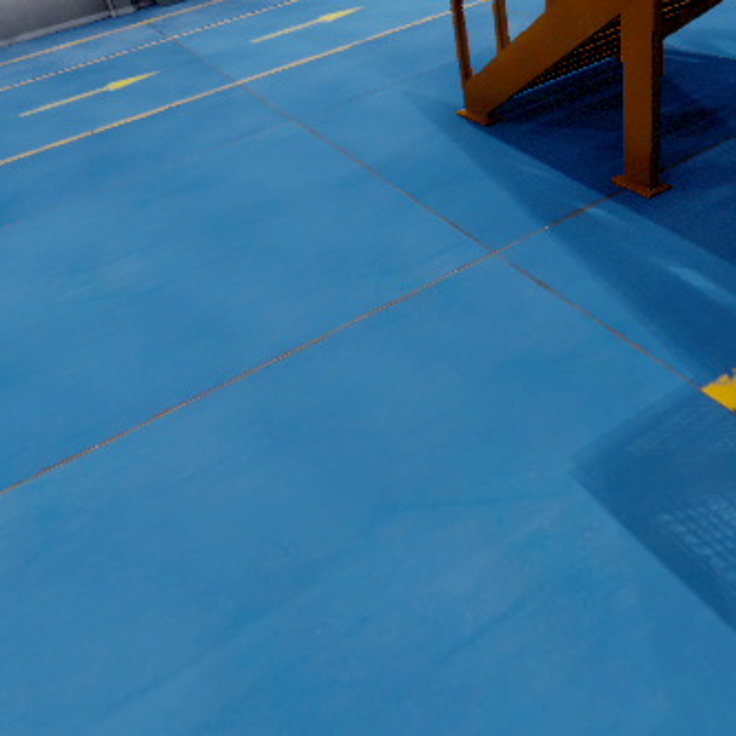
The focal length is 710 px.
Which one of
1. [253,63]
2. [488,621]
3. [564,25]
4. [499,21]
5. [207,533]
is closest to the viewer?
[488,621]

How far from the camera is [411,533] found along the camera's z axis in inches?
138

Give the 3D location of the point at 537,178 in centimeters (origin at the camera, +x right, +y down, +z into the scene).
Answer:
(147, -165, 585)

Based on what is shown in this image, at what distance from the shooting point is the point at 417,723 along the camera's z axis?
2.88m

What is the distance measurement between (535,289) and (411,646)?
98.7 inches

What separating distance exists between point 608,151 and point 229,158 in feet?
13.0

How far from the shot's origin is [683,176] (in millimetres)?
5391

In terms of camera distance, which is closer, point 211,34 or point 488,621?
point 488,621

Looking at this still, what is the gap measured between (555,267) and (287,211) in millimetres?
2610

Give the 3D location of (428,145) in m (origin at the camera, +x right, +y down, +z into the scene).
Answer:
(0.62, -2.24, 6.79)

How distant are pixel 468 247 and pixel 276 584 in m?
2.87

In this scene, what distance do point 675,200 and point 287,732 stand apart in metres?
4.35

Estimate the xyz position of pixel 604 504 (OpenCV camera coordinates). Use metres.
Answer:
(1.12, 0.62, 3.38)

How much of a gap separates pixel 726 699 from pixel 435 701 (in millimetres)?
1073

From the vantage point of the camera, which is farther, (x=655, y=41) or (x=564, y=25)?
(x=564, y=25)

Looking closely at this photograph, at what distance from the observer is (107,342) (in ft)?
17.5

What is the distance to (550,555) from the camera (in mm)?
3259

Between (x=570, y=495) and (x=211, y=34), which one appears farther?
(x=211, y=34)

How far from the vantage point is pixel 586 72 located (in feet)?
24.4

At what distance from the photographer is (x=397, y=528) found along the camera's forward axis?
355cm

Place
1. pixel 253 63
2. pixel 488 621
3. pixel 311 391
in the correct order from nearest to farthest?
pixel 488 621
pixel 311 391
pixel 253 63

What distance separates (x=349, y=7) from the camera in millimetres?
11729

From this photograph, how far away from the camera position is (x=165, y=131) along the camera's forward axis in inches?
338
